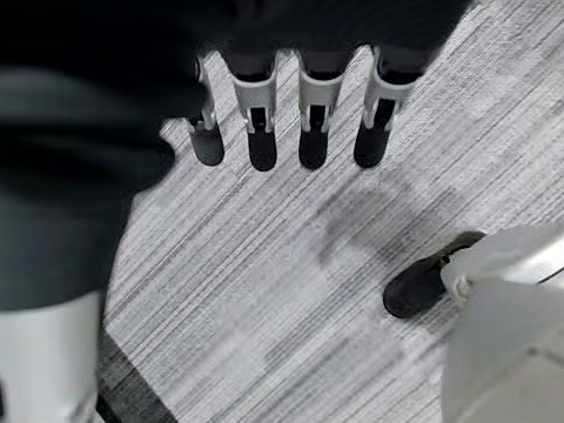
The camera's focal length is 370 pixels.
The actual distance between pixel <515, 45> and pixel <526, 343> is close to 59cm.
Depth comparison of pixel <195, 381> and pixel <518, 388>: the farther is pixel <195, 381>.
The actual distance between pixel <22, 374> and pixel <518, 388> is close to 12cm.
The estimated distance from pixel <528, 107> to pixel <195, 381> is 66cm.
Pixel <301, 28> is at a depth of 7cm.
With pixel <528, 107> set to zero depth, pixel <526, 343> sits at -44cm.
